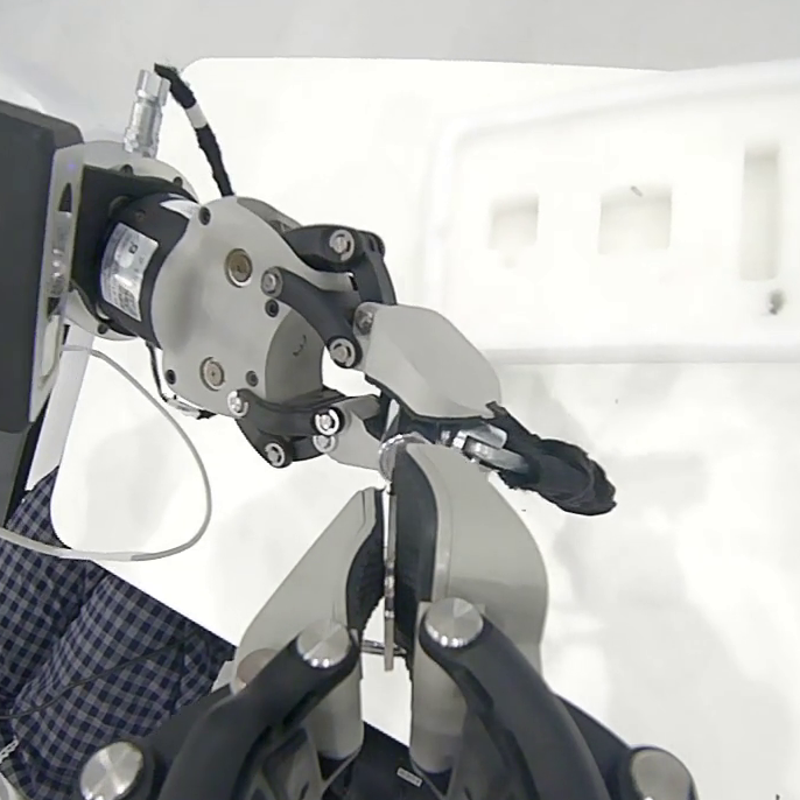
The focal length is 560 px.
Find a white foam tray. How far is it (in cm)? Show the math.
Position in the image: (674, 216)
Endpoints: (638, 82), (642, 360)
Span in pixels = √((642 - 638)² + (360 - 82)²) = 278 px
Physical span ≈ 21.4 cm
Distance from the camera = focal length × physical span / span in pixels = 560 × 21.4 / 278 = 43.1 cm
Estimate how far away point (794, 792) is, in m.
0.38
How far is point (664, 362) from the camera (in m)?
0.42
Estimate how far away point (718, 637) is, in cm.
40.5
